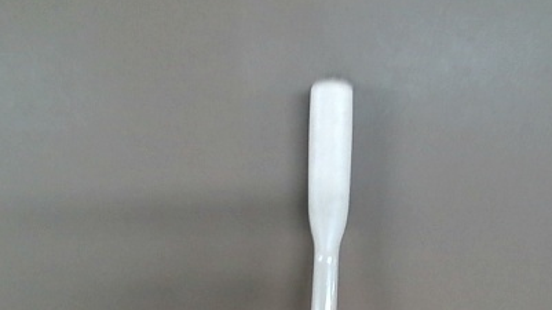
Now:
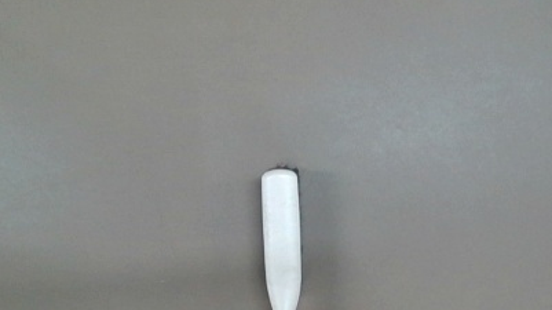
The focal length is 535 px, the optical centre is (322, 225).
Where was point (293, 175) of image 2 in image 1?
[348, 87]
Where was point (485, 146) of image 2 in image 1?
out of view
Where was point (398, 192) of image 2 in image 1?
[464, 115]
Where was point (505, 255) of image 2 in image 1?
out of view
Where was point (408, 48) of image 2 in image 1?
out of view
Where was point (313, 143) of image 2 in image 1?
[370, 54]
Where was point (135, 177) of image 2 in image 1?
[164, 83]
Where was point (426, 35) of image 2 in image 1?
out of view
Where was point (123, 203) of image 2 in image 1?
[149, 113]
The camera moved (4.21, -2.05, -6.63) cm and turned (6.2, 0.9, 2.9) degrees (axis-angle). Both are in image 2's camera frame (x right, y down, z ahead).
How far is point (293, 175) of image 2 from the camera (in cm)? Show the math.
In image 1: (348, 87)
Lens distortion: small
Corrected for the turn = (348, 87) rotated by (-6.2, -0.9, -2.9) degrees = (334, 146)
Parallax in x = 334 - 293 = 41 px
Pixels from centre = 334 - 322 = 12 px
Depth = (focal length * move right - pixels from centre * move ahead) / parallax = (535 * 4.21 - 12 * (-6.63)) / 41 = (2252.35 - (-79.56)) / 41 = 2331.91 / 41 = 56.9 cm
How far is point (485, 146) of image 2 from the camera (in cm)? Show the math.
In image 1: out of view, so can't triangulate
Estimated depth: about 59.4 cm
